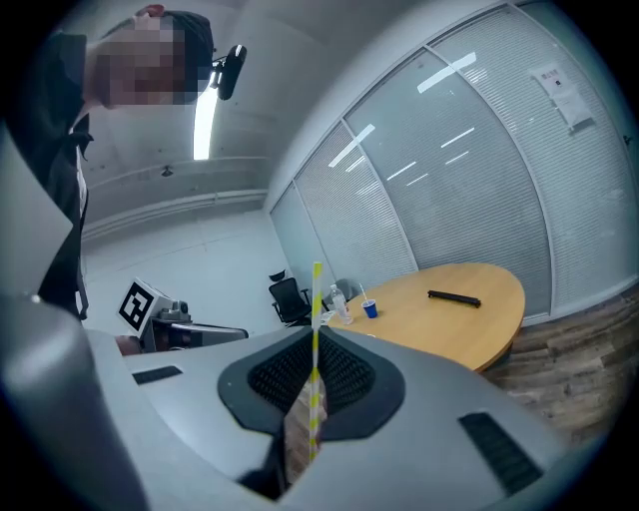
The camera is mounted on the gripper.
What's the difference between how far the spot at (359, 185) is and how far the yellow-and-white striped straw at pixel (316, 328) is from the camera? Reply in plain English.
Close to 130.9cm.
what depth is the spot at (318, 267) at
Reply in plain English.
The depth is 10.7cm.
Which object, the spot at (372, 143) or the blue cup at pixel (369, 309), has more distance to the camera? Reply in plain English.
The spot at (372, 143).
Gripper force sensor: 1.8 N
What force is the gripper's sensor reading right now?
1.8 N
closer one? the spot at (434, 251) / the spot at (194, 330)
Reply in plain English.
The spot at (194, 330) is closer to the camera.
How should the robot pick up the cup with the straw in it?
Grip it gently around the sides and keep it upright so that nothing spills and the straw stays in.
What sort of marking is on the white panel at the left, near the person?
A black-and-white square fiducial marker
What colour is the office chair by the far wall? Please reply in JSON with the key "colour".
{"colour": "black"}
